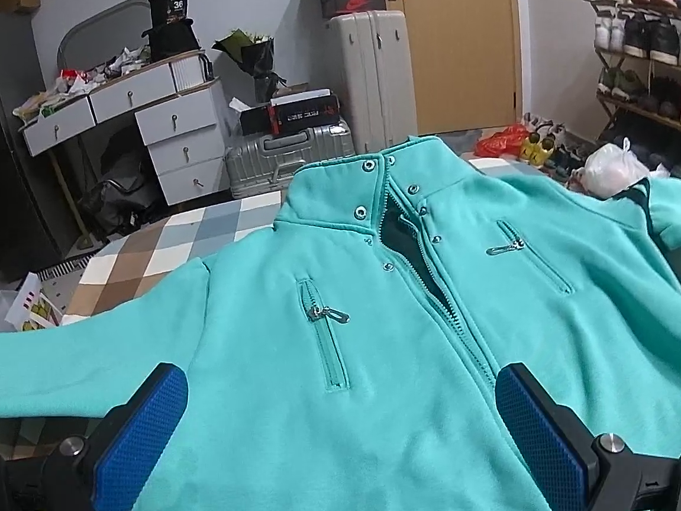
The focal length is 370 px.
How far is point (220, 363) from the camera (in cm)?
25.6
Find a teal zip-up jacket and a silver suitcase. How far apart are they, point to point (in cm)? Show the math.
Teal zip-up jacket: pixel (341, 475), depth ≈ 19.1 cm
Silver suitcase: pixel (259, 163), depth ≈ 117.8 cm
Gap across the image ≈ 54.4 cm
Depth gap = 117.8 − 19.1 = 98.7 cm
Distance = √(gap across the image² + depth gap²) = √(54.4² + 98.7²) = 112.7 cm
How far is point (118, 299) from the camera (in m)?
0.359
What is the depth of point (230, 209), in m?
0.509
